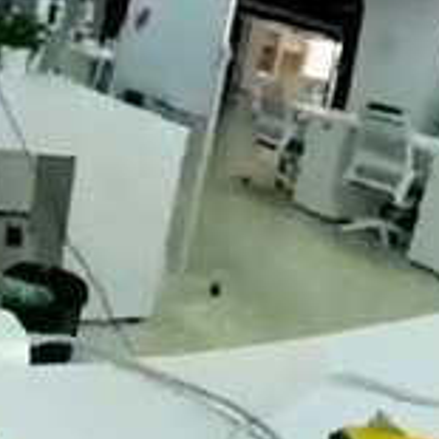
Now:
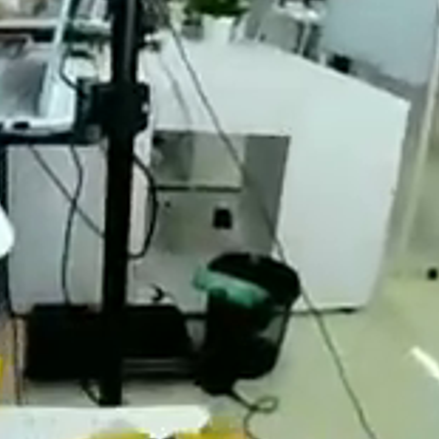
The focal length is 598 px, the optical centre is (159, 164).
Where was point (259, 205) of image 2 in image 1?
[48, 221]
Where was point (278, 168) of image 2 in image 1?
[66, 187]
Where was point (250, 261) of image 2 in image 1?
[41, 270]
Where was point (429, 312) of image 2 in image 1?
[212, 323]
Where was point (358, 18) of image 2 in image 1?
[148, 55]
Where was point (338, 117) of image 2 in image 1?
[123, 142]
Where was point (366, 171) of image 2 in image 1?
[148, 190]
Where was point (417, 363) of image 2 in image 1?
hidden
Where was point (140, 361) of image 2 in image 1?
out of view
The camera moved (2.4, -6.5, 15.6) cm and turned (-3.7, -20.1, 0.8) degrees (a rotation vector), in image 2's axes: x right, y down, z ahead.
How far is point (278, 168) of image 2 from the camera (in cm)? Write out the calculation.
Match in image 1: (66, 187)
Lens distortion: small
With the camera's turn undone = (66, 187) rotated by (3.7, 20.1, -0.8) degrees = (278, 148)
Shift in y = 148 - 168 = -20 px
Pixels from centre = 148 - 164 = -16 px
Depth = (focal length * move down - pixels from centre * move ahead) / shift = (598 * (-6.5) - (-16) * 15.6) / (-20) = (-3887 - (-249.6)) / (-20) = -3637.4 / (-20) = 181.9 cm
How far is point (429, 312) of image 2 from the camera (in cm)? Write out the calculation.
Match in image 1: (212, 323)
Lens distortion: too large to triangulate
Estimated depth ~ 198.0 cm
